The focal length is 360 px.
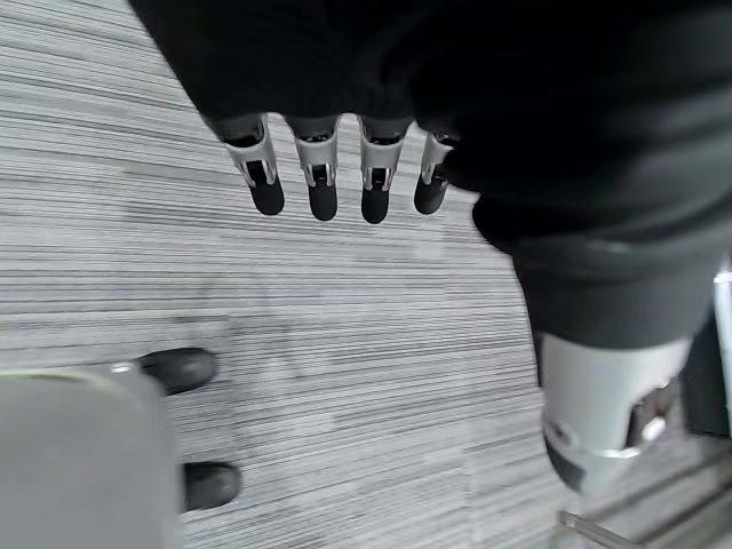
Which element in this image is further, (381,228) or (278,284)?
(381,228)

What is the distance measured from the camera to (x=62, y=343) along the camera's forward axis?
0.498 metres

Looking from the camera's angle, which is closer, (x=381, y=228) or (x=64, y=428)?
(x=64, y=428)

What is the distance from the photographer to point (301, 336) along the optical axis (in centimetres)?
63.7

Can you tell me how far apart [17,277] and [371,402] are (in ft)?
1.857

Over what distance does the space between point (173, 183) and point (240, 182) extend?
0.102m

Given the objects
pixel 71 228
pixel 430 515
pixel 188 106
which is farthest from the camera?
pixel 430 515

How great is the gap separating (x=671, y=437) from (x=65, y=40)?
70.50 inches

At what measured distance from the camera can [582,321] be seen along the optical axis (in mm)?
58

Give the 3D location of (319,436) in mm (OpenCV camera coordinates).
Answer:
(-95, 251, 635)

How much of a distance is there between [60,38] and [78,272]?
1.160 feet

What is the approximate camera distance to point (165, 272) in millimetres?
555

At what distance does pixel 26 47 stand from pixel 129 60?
5.16 inches

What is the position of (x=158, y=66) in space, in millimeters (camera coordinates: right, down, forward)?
(-347, -369, 579)

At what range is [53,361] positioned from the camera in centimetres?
49.2

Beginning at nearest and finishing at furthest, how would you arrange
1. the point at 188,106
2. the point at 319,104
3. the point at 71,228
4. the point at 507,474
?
the point at 319,104, the point at 71,228, the point at 188,106, the point at 507,474

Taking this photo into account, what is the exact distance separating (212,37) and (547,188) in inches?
2.42

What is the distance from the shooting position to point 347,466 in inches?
25.65

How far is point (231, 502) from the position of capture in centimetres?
56.5

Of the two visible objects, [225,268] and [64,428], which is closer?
[64,428]

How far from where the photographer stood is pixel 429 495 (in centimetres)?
72.3

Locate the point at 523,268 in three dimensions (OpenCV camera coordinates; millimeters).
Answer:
(26, -5, 62)

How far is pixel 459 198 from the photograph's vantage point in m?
0.831
